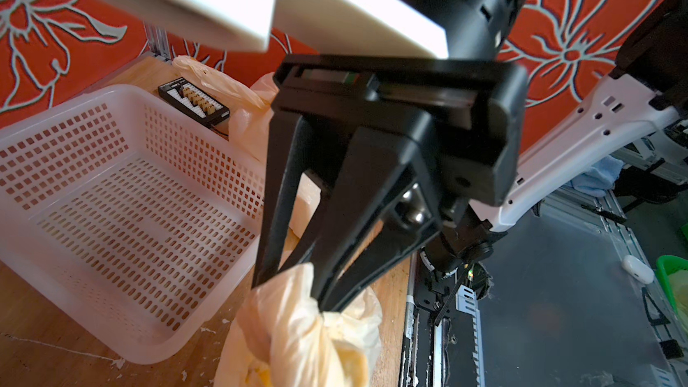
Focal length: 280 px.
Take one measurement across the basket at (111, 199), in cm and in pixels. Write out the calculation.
True size: about 27.9 cm
Edges: (33, 286), (176, 110)
Size in pixels = sqrt((176 - 33)^2 + (286 - 110)^2) = 227 px
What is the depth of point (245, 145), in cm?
40.3
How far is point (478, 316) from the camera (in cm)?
47.3
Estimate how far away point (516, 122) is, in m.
0.087
